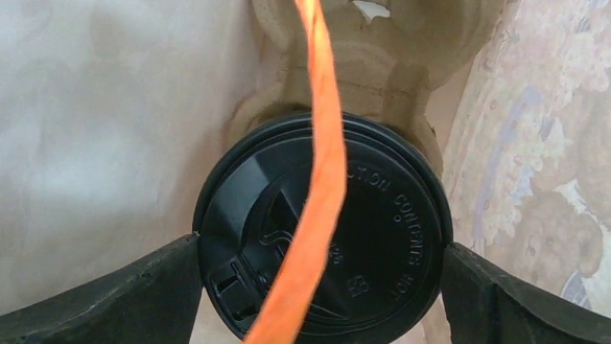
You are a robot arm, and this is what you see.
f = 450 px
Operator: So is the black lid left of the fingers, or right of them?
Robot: right
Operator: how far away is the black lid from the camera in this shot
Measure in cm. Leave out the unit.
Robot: 14.0
